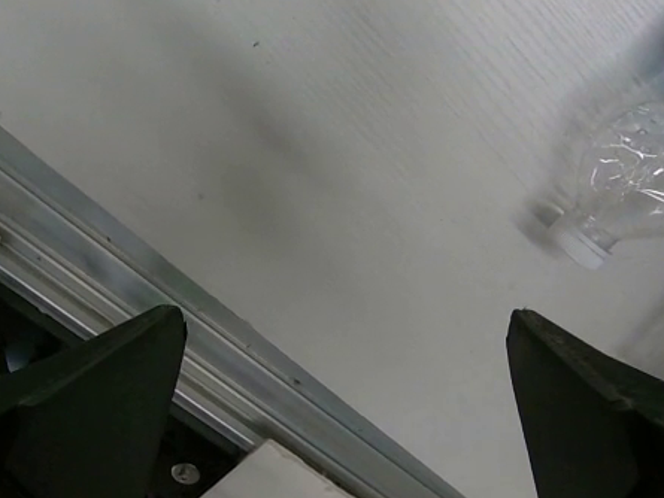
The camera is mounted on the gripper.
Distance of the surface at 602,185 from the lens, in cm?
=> 29.2 centimetres
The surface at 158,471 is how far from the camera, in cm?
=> 41.2 centimetres
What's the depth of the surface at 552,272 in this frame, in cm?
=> 33.4 centimetres
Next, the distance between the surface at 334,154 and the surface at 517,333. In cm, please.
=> 19.5 centimetres
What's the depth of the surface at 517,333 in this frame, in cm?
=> 13.7 centimetres
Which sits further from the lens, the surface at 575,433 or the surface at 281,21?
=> the surface at 281,21
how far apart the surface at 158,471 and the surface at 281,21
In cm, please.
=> 31.0 centimetres
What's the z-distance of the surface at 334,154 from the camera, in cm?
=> 31.4 centimetres
